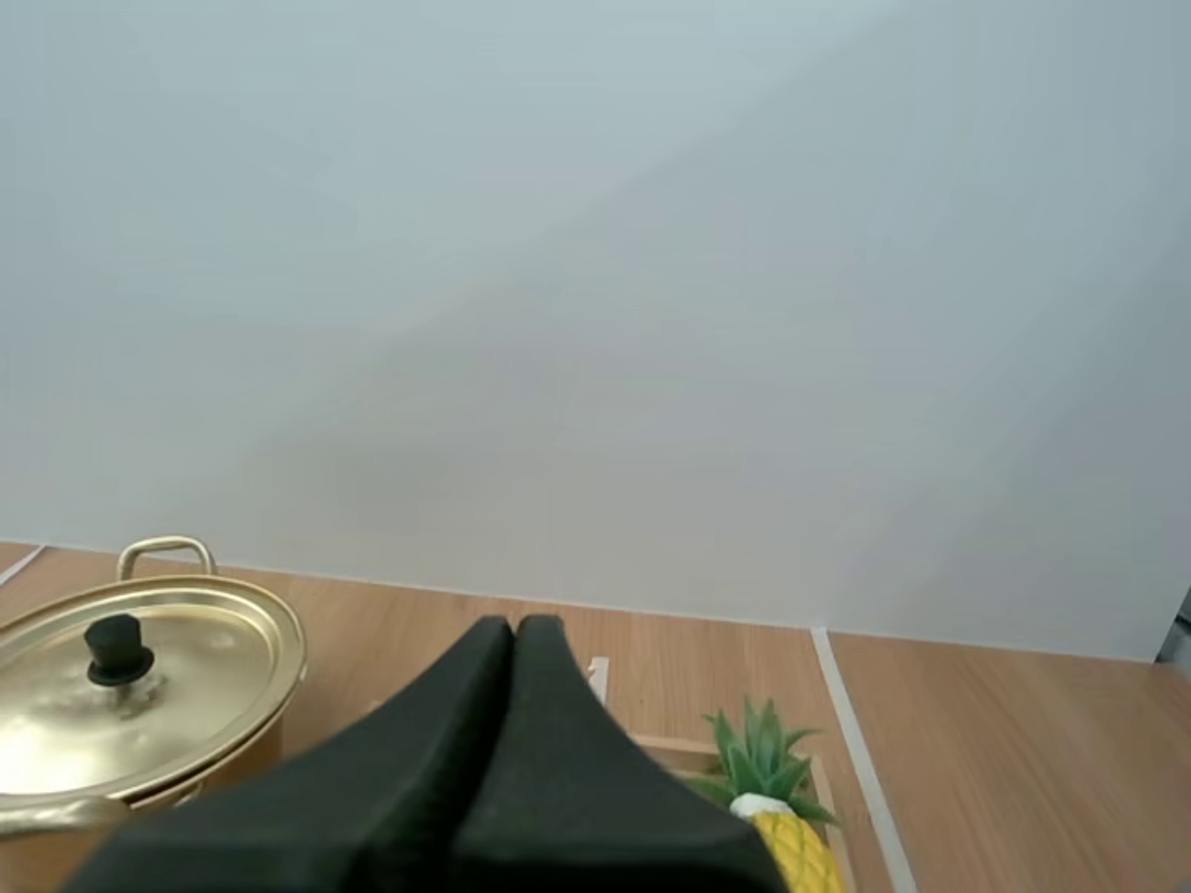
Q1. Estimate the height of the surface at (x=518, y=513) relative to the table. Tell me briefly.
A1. Its height is 2.9 inches.

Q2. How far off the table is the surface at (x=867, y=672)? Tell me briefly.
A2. It's 0.0 inches up.

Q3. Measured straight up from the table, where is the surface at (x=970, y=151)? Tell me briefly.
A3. It's 13.4 inches up.

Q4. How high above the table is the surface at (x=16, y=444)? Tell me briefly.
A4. Its height is 3.5 inches.

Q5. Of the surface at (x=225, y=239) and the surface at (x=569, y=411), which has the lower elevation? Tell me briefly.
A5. The surface at (x=569, y=411) is lower.

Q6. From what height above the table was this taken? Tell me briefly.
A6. It's 13.1 inches up.

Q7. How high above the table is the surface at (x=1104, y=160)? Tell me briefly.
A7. It's 13.5 inches up.

